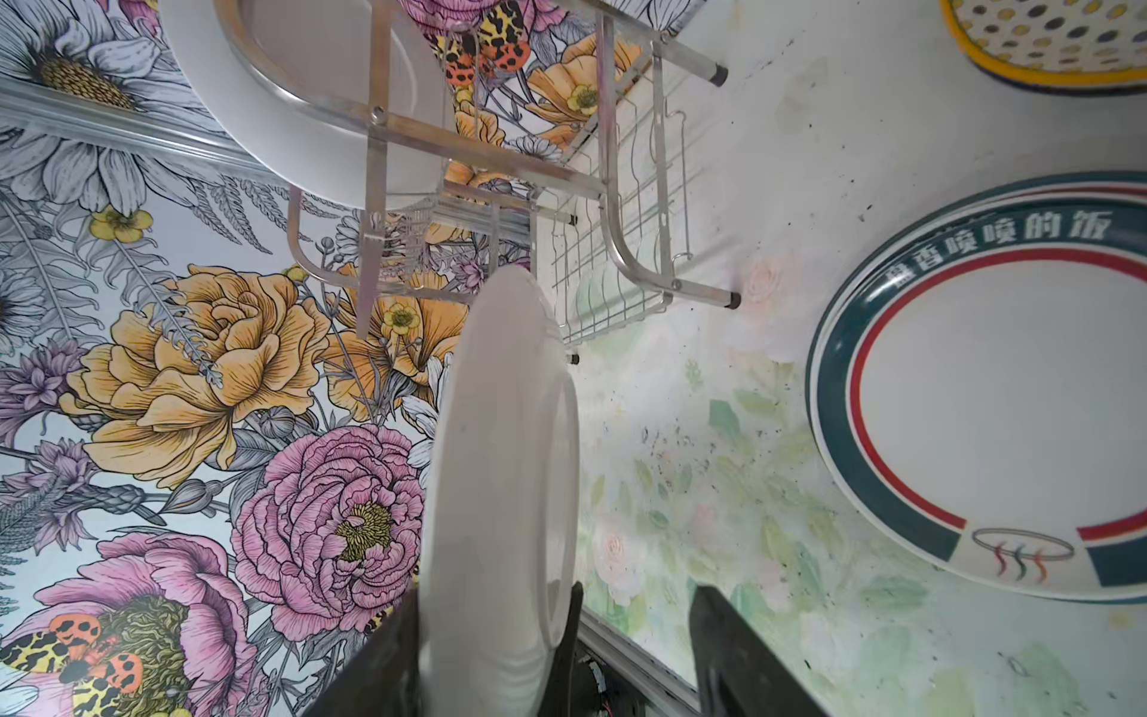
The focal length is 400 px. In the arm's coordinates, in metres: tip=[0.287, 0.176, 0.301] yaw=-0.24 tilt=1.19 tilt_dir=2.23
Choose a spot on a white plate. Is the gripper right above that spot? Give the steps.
White plate: at (312, 36)
Spot straight below the gripper: (557, 609)
Gap right in the image: about -0.182 m
Gap up in the image: about 0.279 m
Image right, in the arm's axes = (cos(yaw), sin(yaw)) = (cos(-0.24), sin(-0.24)) = (0.971, -0.238)
Image up, in the arm's axes = (-sin(yaw), cos(yaw)) = (0.238, 0.971)
Move = gap right * image right + gap up * image up = -0.182 * (0.971, -0.238) + 0.279 * (0.238, 0.971) = (-0.110, 0.314) m
New position = tip + move = (0.287, 0.176) + (-0.110, 0.314) = (0.177, 0.490) m
Distance to move = sqrt((-0.110)^2 + 0.314^2) = 0.333 m
Lined up (within 0.02 m)? 0.333 >= 0.02, so no
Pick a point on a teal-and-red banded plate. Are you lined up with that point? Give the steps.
Teal-and-red banded plate: at (977, 359)
Spot straight below the gripper: (557, 609)
Gap right in the image: about -0.001 m
Gap up in the image: about 0.081 m
Image right, in the arm's axes = (cos(yaw), sin(yaw)) = (cos(-0.24), sin(-0.24)) = (0.971, -0.238)
Image up, in the arm's axes = (-sin(yaw), cos(yaw)) = (0.238, 0.971)
Move = gap right * image right + gap up * image up = -0.001 * (0.971, -0.238) + 0.081 * (0.238, 0.971) = (0.018, 0.079) m
New position = tip + move = (0.287, 0.176) + (0.018, 0.079) = (0.305, 0.255) m
Distance to move = sqrt(0.018^2 + 0.079^2) = 0.081 m
Lined up (within 0.02 m)? 0.081 >= 0.02, so no
